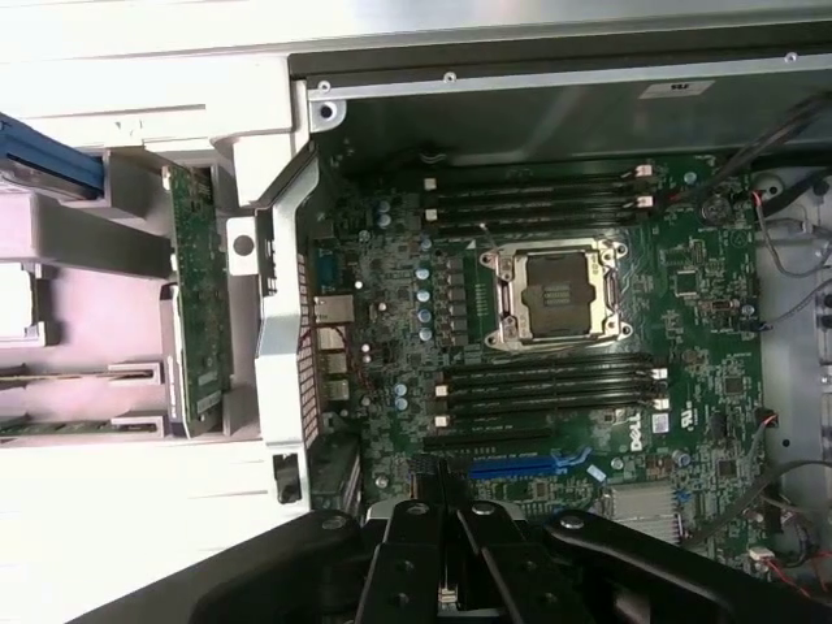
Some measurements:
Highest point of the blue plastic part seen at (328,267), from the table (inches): 0.8
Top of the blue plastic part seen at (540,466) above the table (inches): 1.0
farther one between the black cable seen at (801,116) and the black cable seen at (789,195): black cable seen at (789,195)
